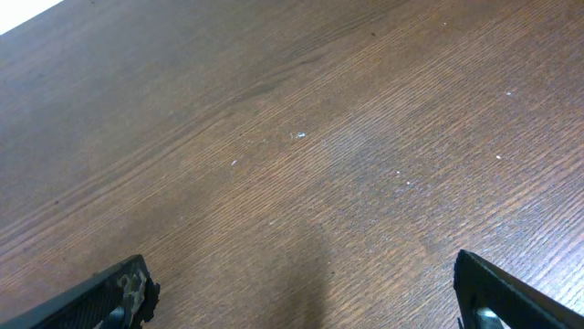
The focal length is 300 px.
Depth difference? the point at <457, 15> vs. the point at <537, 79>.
49 millimeters

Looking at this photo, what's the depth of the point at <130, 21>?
390 millimeters

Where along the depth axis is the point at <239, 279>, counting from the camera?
189 millimeters

